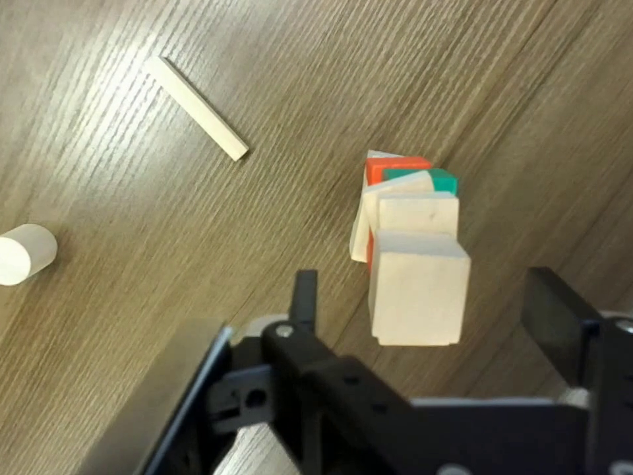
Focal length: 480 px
Along the camera's viewing axis, point (151, 351) is 34 cm out.
From the viewpoint of this photo, point (97, 49) is 28 cm away.
In camera coordinates, point (322, 328) has a depth of 33 cm.
The picture puts point (258, 33) at a depth of 28 cm.
Point (241, 403) lies at roughly 11 cm from the camera.
Seen from the camera, point (54, 246) lies at a depth of 31 cm.
In camera coordinates, point (10, 101) has a depth of 29 cm.
